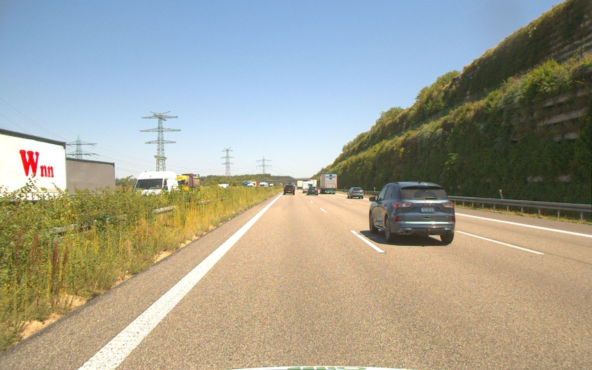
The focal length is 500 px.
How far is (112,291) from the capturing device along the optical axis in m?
7.11

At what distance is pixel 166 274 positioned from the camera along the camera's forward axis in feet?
27.6

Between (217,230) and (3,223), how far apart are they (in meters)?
9.88

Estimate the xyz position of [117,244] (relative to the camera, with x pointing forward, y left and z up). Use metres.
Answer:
(9.82, 3.63, -1.17)

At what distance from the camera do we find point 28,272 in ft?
21.5

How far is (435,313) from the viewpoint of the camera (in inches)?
240

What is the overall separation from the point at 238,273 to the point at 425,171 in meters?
54.2

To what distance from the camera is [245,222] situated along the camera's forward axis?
20.6m

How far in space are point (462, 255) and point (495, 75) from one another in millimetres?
50463

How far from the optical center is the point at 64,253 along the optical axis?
7043 mm

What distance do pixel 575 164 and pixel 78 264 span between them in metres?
28.6

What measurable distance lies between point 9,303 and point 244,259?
5.16m

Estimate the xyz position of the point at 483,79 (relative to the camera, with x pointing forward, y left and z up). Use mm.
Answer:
(59440, -21874, 11630)

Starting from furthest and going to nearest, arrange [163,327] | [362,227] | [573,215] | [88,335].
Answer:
[573,215] > [362,227] > [163,327] > [88,335]

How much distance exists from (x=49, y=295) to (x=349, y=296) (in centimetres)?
405

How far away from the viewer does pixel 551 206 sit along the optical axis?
83.7 ft

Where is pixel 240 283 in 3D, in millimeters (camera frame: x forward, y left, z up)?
(7812, 949, -1520)

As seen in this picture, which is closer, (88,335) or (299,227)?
(88,335)

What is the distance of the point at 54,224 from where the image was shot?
8734 mm

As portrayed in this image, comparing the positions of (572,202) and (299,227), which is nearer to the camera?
(299,227)

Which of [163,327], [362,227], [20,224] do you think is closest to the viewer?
[163,327]

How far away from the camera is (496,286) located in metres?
7.73

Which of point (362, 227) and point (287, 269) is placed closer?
point (287, 269)
